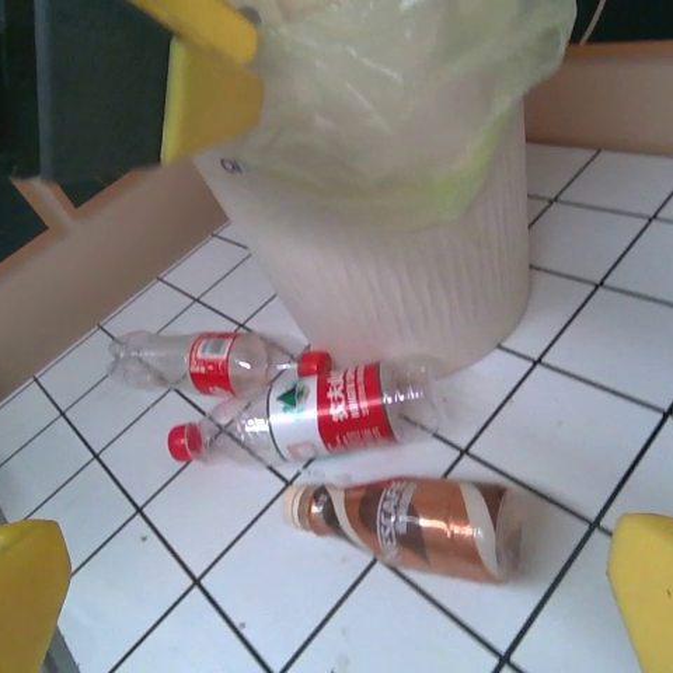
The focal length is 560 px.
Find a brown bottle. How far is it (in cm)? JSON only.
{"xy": [417, 522], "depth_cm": 32.6}
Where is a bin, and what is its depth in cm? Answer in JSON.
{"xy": [396, 239], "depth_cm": 35.3}
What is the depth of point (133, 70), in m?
0.15
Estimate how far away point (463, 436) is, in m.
0.42
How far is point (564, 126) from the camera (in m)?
0.63
